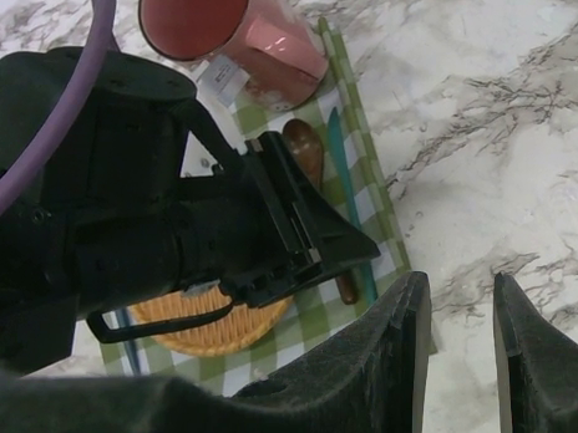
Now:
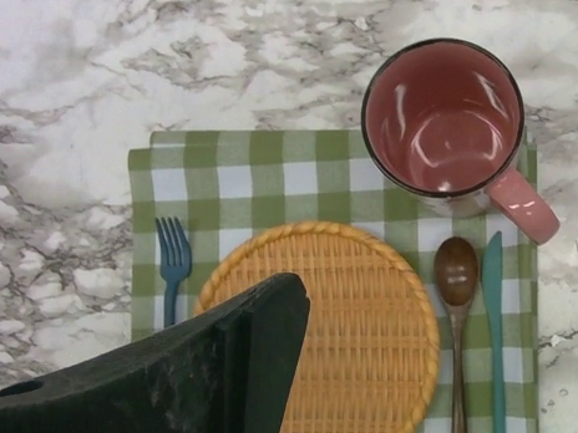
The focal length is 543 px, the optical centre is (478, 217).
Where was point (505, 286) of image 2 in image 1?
[346, 147]
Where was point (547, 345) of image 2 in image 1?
[394, 181]
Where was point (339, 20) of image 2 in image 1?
hidden
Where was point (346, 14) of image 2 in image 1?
out of view
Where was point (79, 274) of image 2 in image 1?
hidden
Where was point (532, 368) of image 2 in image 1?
[381, 199]
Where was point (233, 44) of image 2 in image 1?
hidden
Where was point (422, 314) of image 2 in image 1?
hidden
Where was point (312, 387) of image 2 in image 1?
hidden
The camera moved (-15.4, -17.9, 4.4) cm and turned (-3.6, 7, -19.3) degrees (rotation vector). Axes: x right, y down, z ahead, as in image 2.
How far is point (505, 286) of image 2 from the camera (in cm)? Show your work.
Match in image 1: (346, 147)
Lens distortion: small
With the camera's turn undone = (346, 147) rotated by (3.6, -7, 19.3) degrees = (311, 56)
Shift in y = 56 - 286 = -230 px
Pixels from centre = 56 - 217 = -161 px
Depth = (focal length * move down - pixels from centre * move ahead) / shift = (543 * (-17.9) - (-161) * 4.4) / (-230) = (-9719.7 - (-708.4)) / (-230) = -9011.3 / (-230) = 39.2 cm
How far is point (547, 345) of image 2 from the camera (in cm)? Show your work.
Match in image 1: (394, 181)
Lens distortion: small
With the camera's turn undone = (394, 181) rotated by (3.6, -7, 19.3) degrees = (348, 108)
Shift in y = 108 - 345 = -237 px
Pixels from centre = 108 - 217 = -109 px
Depth = (focal length * move down - pixels from centre * move ahead) / shift = (543 * (-17.9) - (-109) * 4.4) / (-237) = (-9719.7 - (-479.6)) / (-237) = -9240.1 / (-237) = 39.0 cm
